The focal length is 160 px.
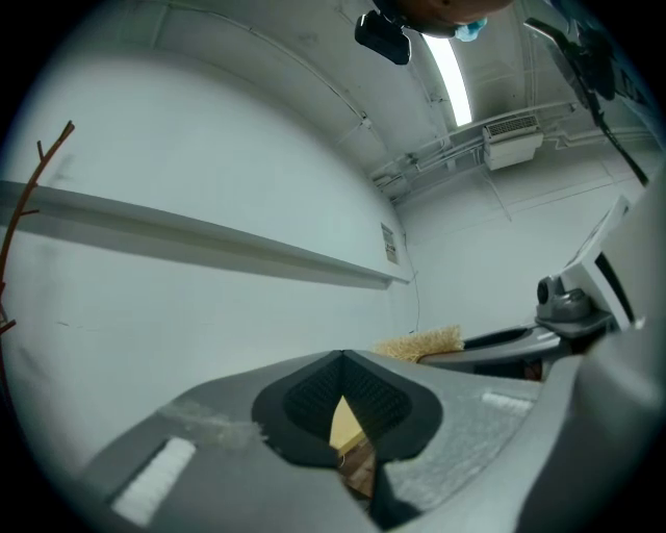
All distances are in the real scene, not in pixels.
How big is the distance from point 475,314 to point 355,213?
1.99 m

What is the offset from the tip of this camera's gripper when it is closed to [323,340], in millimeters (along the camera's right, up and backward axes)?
(-97, -444, -923)

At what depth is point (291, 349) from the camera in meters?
0.86

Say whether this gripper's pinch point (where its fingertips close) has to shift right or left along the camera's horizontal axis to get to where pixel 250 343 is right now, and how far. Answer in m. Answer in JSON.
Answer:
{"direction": "left", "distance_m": 0.441}

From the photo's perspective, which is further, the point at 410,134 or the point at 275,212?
the point at 410,134

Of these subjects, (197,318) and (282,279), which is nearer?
(197,318)

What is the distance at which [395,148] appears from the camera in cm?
166.7

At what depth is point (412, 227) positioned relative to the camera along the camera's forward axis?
7.710 feet

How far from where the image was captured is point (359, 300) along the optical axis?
4.695ft

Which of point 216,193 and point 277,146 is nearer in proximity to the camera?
point 216,193

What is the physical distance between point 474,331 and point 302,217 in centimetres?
241.9

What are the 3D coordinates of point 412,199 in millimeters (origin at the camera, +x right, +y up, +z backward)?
(1292, 1184, -2369)

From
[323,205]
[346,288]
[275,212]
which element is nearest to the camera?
[275,212]

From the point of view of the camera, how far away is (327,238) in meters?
1.07

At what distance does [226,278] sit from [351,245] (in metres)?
0.92

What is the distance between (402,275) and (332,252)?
1.29 metres

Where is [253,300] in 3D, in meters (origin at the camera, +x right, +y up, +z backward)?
(-0.433, -0.163, -0.763)

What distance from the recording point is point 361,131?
1.45m

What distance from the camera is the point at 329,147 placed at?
1420 millimetres

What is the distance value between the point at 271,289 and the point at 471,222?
2556mm

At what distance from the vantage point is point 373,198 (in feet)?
6.25

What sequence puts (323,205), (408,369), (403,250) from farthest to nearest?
(403,250) → (323,205) → (408,369)

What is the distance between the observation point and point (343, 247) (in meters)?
1.20

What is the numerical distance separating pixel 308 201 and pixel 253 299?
2.344ft

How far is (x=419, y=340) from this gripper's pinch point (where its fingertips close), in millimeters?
66

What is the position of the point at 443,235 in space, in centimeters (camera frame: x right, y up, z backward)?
(157.5, 49.3, -200.9)

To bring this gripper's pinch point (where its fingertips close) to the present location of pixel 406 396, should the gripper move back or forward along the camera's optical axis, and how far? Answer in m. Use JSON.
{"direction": "back", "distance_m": 0.058}
